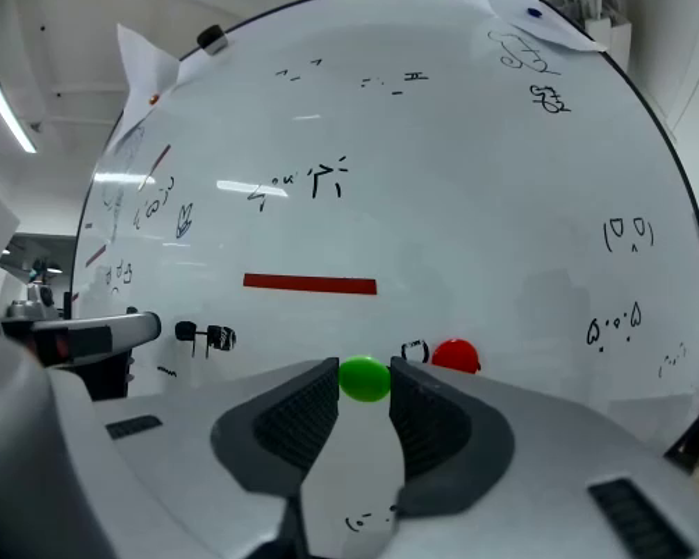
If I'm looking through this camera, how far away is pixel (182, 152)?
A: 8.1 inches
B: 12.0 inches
A

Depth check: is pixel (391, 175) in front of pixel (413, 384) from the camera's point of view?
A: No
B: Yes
A

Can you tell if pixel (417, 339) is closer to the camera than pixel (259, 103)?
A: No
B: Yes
B

